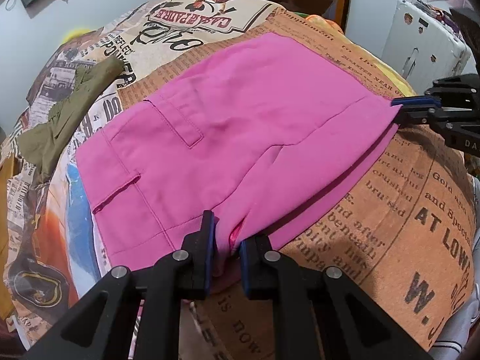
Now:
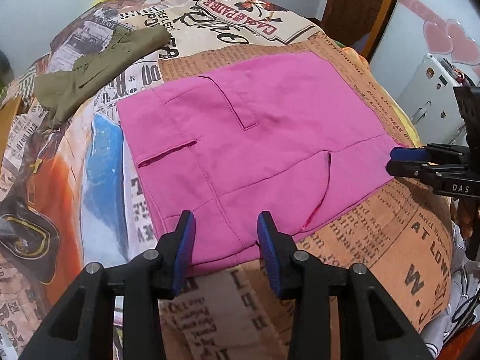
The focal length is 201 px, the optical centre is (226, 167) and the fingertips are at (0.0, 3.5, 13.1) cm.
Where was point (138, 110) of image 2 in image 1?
[91, 154]
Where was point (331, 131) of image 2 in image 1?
[296, 116]
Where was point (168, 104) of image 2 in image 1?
[113, 141]
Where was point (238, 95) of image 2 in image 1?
[179, 110]
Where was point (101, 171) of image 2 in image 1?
[79, 220]
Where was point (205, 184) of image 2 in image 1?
[152, 219]
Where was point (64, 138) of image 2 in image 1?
[49, 193]
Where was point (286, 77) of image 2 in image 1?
[240, 69]
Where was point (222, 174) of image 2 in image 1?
[169, 204]
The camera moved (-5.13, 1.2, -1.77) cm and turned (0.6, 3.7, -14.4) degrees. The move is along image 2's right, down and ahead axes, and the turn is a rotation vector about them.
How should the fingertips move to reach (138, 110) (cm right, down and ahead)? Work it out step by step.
In image 1: (91, 154)
Lens distortion: too large to triangulate
Depth: about 17.2 cm
Right of the camera: about -8.3 cm
Down from the camera: about -5.4 cm
Offset = (right, down, depth) - fingertips = (-8.3, -5.4, 17.2) - (0.0, 3.5, 13.1) = (-8.3, -8.9, 4.1) cm
Between the fingers? no
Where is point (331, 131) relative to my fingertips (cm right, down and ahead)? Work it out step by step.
In image 1: (296, 116)
Lens distortion: too large to triangulate
Depth: about 18.8 cm
Right of the camera: about 11.1 cm
Down from the camera: about -3.8 cm
Offset = (right, down, depth) - fingertips = (11.1, -3.8, 18.8) - (0.0, 3.5, 13.1) = (11.1, -7.3, 5.7) cm
Between the fingers? no
